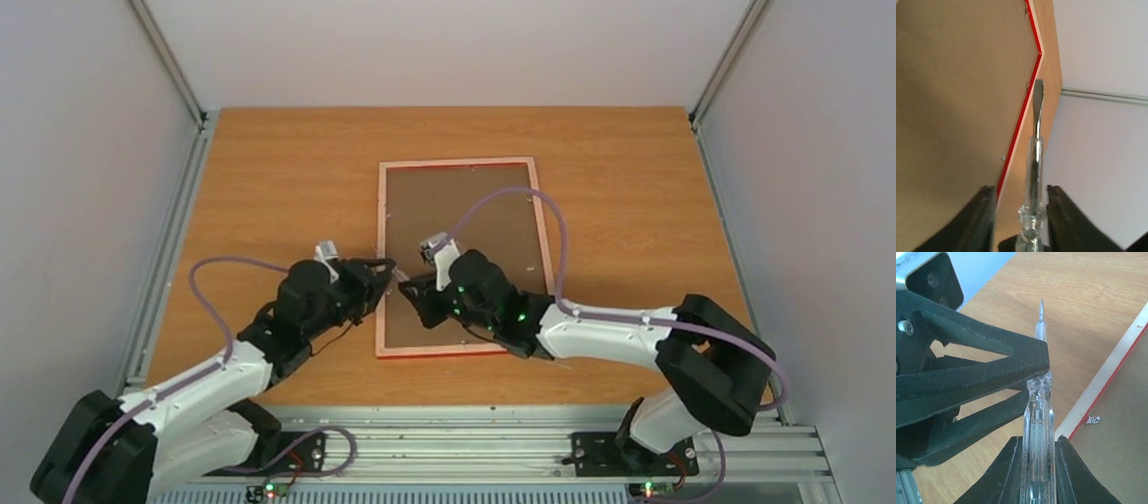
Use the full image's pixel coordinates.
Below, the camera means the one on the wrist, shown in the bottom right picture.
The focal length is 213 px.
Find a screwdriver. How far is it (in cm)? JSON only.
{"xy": [1038, 407], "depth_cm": 9.3}
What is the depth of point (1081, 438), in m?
0.213
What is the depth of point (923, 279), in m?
0.130
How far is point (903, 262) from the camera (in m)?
0.127
